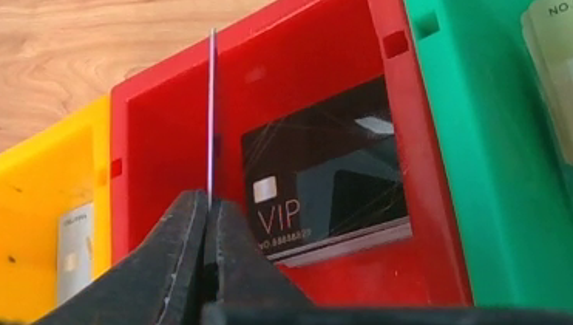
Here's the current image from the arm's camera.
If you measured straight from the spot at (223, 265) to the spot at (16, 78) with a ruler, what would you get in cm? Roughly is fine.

40 cm

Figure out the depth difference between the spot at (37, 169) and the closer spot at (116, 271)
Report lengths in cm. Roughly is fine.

19 cm

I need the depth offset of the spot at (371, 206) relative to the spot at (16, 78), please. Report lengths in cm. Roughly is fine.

-22 cm

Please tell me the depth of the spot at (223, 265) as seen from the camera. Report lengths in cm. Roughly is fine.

10 cm

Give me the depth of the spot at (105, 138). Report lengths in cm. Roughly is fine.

24 cm

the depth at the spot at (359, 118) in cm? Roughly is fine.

25 cm

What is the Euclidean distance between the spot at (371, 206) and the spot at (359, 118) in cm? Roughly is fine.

3 cm

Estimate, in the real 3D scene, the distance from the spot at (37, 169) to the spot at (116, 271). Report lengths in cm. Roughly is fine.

21 cm

